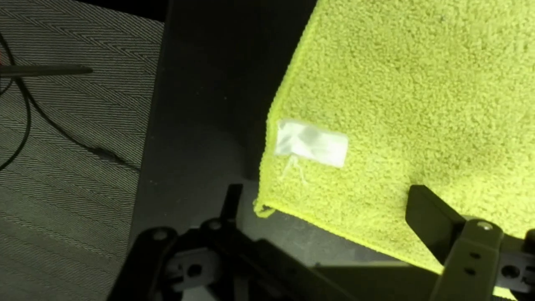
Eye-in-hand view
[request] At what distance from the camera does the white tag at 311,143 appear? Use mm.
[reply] 164 millimeters
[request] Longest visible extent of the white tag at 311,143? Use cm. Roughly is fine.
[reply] 4 centimeters
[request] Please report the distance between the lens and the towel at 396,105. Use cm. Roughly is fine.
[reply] 15 centimeters
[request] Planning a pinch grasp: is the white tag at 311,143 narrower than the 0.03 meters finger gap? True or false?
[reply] true
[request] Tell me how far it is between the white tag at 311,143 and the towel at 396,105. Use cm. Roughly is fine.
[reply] 5 centimeters
